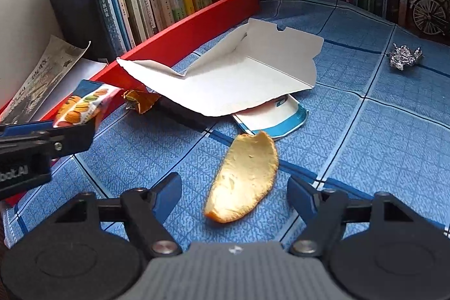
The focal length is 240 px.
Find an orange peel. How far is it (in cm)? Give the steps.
Location: (244, 179)
Edges: (219, 167), (270, 191)
Size in pixels = √((270 − 219)² + (191 − 167)²) = 56 px
Physical size ≈ 3.9 cm
Depth = focal length × physical size ÷ size in pixels = 240 × 3.9 ÷ 56 = 16.7 cm
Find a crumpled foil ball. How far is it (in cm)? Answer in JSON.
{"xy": [403, 57], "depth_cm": 24.0}
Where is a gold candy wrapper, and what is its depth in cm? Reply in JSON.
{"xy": [140, 101], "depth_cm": 23.4}
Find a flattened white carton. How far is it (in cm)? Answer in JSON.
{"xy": [239, 75], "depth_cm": 25.9}
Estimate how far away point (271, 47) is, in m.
0.26
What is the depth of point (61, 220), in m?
0.06
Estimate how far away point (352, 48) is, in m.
0.28
